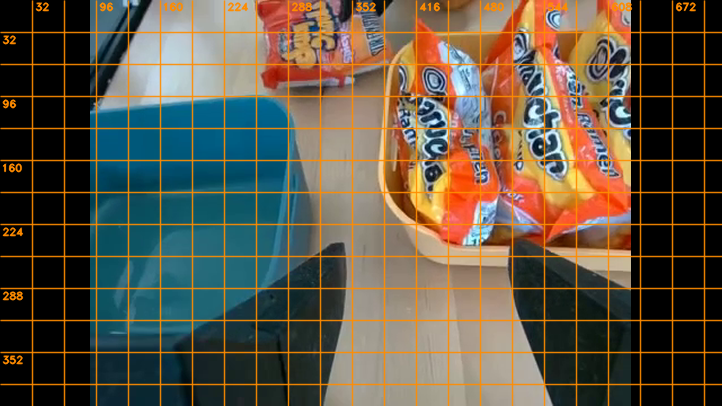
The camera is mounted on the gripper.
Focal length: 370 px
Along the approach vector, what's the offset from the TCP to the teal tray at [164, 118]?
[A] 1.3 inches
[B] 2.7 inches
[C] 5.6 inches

C

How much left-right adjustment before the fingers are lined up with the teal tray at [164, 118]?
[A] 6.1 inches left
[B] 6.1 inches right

A

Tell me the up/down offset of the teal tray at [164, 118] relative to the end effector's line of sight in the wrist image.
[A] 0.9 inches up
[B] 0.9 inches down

A

